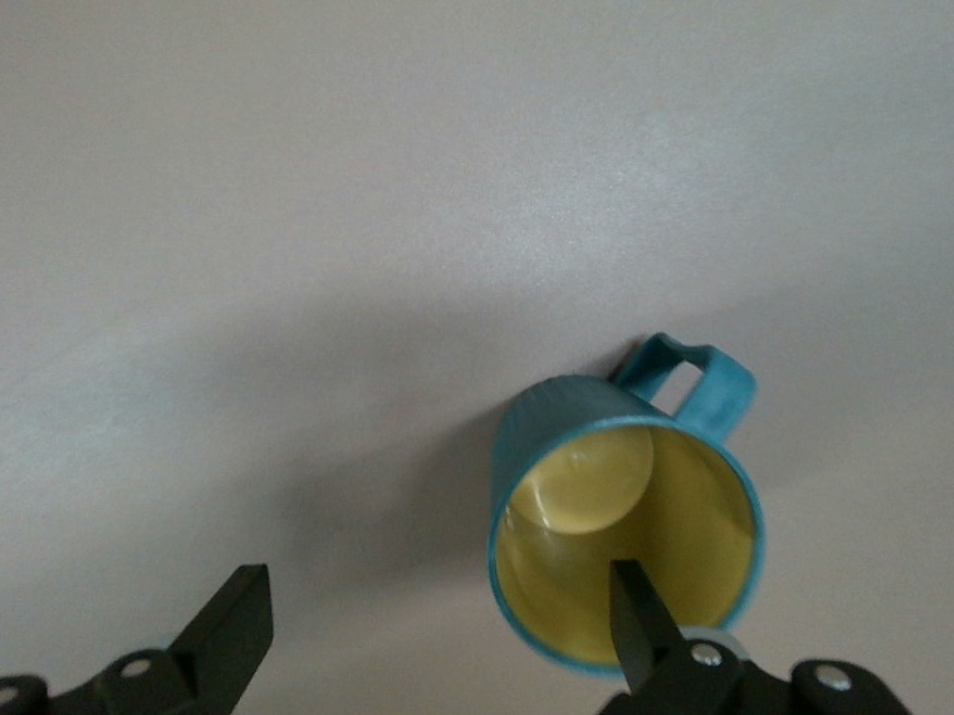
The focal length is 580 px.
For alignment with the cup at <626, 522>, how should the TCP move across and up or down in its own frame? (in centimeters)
right: 7.8; down: 2.6

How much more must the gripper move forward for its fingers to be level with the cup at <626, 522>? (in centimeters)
9.6

